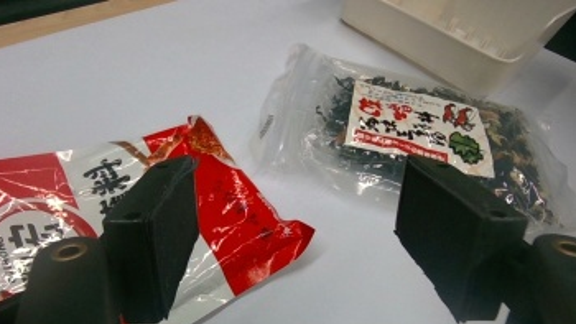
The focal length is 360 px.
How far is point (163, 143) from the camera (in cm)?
26.4
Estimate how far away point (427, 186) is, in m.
0.09
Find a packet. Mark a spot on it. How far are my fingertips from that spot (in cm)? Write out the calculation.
Where the fingertips would meet: pixel (292, 182), depth ~ 10.8 cm
Packet: pixel (353, 115), depth ~ 31.1 cm
Forward = object depth - fingertip depth = 31.1 - 10.8 = 20.3 cm
Right of the fingertips ~ 6.2 cm
Down from the fingertips ~ -6.6 cm
Distance = sqrt(forward**2 + right**2 + down**2) = sqrt(20.3**2 + 6.2**2 + (-6.6)**2) = 22.2 cm
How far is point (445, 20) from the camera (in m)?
0.48
